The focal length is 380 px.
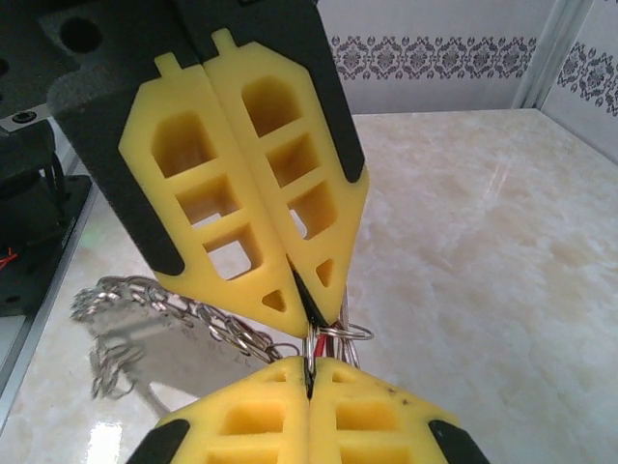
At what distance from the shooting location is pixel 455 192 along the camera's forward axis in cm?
47.4

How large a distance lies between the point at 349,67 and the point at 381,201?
31.0 cm

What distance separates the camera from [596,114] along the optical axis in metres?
0.613

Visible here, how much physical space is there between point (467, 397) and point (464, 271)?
0.438 feet

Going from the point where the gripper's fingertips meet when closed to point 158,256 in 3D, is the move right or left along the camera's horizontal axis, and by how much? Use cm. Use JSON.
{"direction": "left", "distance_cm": 3.0}

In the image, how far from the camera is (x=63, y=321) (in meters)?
0.311

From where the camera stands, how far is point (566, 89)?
0.666 metres

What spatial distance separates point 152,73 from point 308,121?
1.26 inches

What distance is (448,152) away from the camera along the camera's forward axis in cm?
55.1

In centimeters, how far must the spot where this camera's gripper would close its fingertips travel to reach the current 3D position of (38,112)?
9.7

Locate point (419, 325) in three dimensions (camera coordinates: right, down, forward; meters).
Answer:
(0.095, 0.076, 0.325)

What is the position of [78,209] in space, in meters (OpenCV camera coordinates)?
(-0.254, -0.029, 0.415)

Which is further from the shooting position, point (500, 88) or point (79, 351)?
point (500, 88)

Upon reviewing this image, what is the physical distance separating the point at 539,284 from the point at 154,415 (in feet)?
1.164

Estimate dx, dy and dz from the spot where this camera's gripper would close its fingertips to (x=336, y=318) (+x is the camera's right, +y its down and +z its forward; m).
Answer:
(0.006, -0.015, 0.001)

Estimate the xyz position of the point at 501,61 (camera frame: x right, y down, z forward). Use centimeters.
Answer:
(34.9, -31.7, 68.2)

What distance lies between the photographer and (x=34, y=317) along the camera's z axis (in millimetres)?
315

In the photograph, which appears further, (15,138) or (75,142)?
(15,138)

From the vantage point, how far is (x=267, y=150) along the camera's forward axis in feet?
0.262

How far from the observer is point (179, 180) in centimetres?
7.3

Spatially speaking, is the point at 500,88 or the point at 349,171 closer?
the point at 349,171

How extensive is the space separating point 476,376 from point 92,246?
14.61 inches

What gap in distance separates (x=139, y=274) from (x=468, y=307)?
30.3 cm

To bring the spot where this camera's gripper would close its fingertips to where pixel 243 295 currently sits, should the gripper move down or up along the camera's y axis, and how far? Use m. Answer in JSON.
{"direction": "up", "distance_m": 0.022}

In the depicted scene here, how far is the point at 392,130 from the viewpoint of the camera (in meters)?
0.596

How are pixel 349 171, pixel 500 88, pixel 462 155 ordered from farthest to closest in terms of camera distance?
pixel 500 88 > pixel 462 155 > pixel 349 171

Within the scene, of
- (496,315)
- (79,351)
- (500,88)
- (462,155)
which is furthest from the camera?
(500,88)
